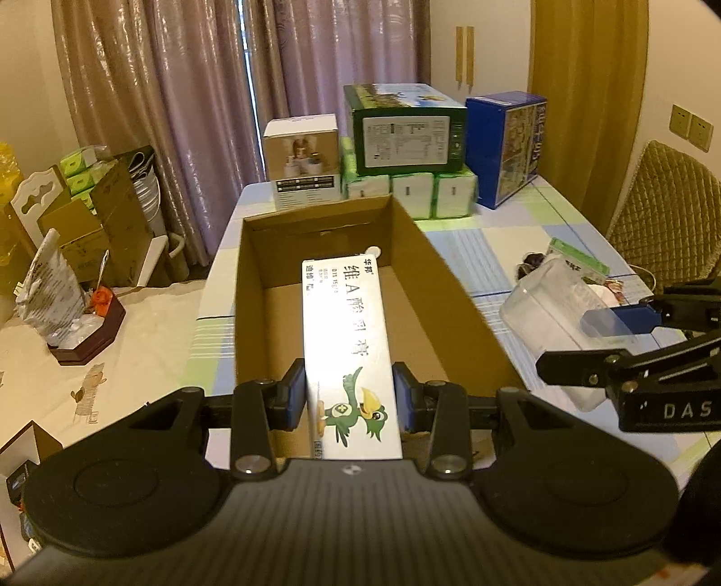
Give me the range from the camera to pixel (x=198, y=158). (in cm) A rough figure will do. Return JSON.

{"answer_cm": 148}

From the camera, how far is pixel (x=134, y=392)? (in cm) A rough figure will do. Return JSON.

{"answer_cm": 68}

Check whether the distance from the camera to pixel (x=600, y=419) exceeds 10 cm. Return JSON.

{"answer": true}

